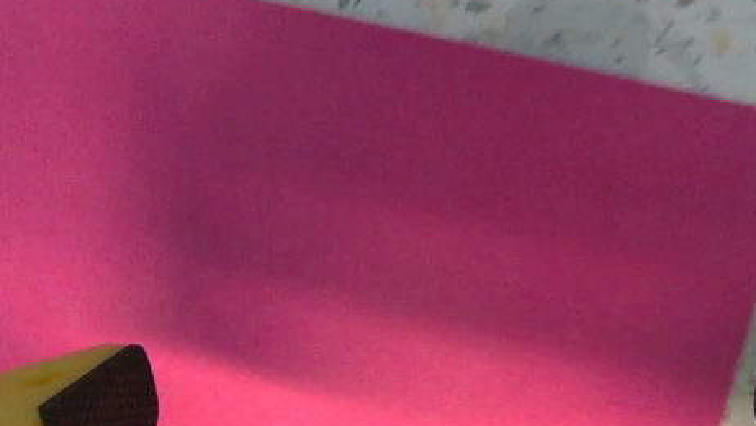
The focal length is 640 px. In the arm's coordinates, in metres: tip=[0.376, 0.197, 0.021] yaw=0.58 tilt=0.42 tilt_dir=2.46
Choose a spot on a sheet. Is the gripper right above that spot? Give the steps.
Sheet: pixel (364, 280)
Where the gripper would land: (466, 347)
Error right in the image ≈ -0.016 m
Error up in the image ≈ 0.010 m
Image right, in the arm's axes = (cos(yaw), sin(yaw)) = (cos(0.58), sin(0.58)) = (0.836, 0.548)
Image up, in the arm's axes = (-sin(yaw), cos(yaw)) = (-0.548, 0.836)
Move = error right * image right + error up * image up = -0.016 * (0.836, 0.548) + 0.010 * (-0.548, 0.836) = (-0.019, 0.000) m
Target = tip + move = (0.376, 0.197) + (-0.019, 0.000) = (0.357, 0.197) m
Distance to move = sqrt((-0.019)^2 + 0.000^2) = 0.019 m
Lined up (within 0.02 m)? 0.019 < 0.02, so yes
